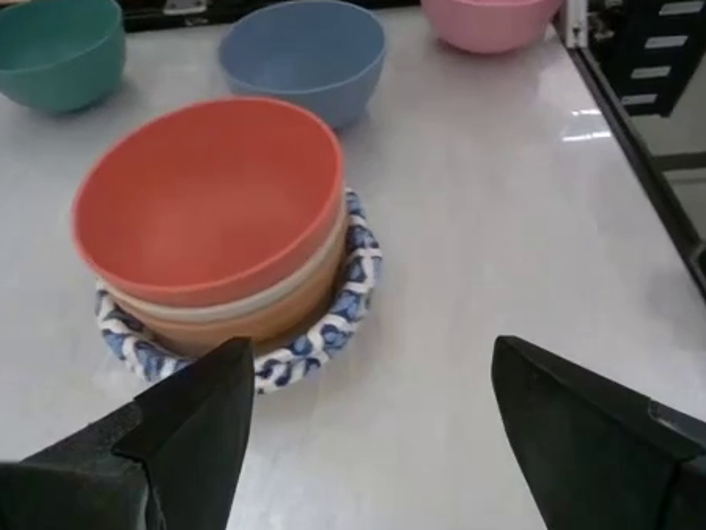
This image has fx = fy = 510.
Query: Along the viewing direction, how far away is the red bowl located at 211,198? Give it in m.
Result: About 0.357m from the camera.
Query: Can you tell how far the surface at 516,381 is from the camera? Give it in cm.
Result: Maybe 9.6cm.
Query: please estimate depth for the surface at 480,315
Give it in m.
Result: About 0.365m from the camera.
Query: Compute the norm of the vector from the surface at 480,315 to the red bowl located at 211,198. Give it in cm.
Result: I'd say 20.8cm.
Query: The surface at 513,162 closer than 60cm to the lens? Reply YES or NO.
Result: YES
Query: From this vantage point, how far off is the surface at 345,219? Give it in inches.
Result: Roughly 11.6in.
